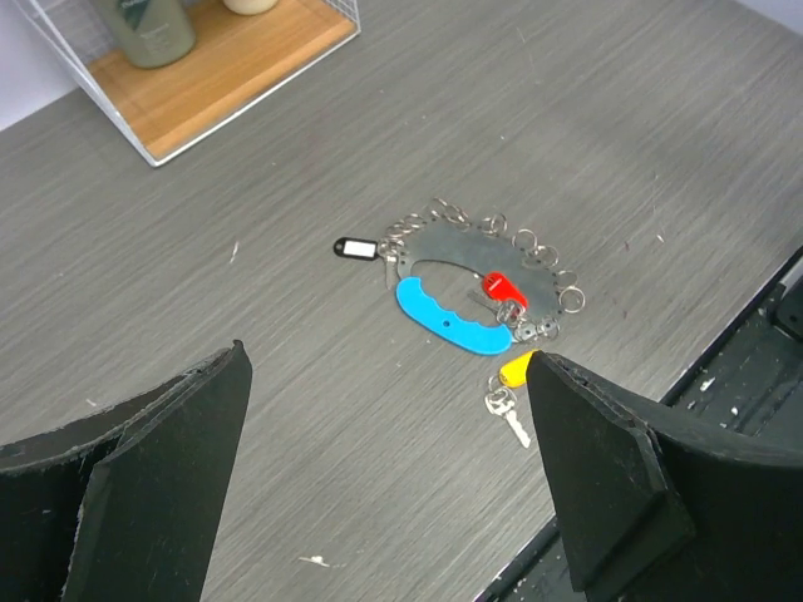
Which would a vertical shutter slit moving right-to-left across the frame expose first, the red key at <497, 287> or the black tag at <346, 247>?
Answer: the red key
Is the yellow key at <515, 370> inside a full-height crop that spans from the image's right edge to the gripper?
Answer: yes
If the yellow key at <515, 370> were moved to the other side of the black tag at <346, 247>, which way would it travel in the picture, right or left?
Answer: left
